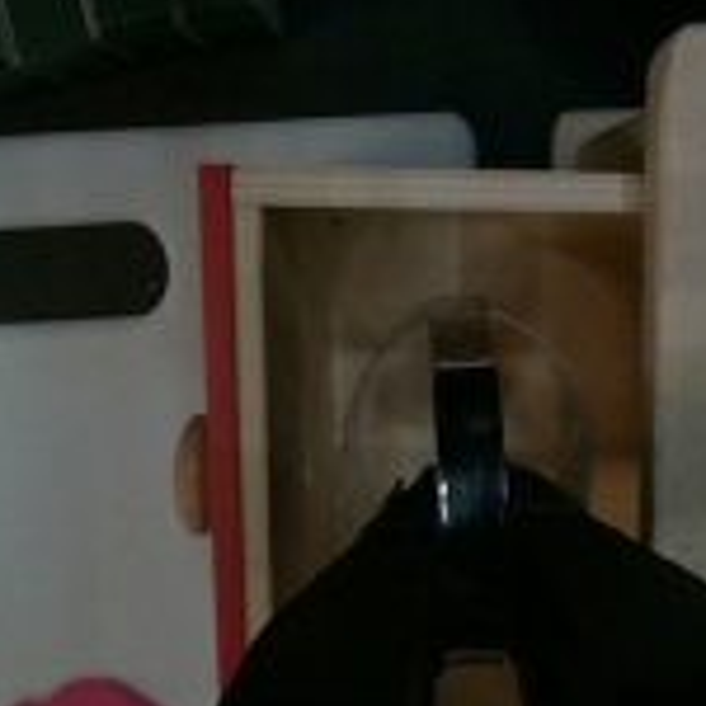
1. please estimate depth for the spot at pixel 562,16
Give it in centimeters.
22.5 cm, roughly.
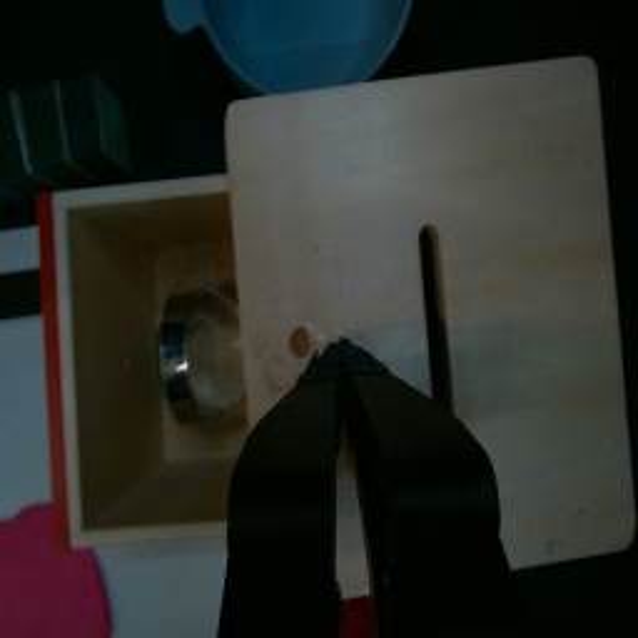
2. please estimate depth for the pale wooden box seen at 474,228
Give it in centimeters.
14.3 cm, roughly.
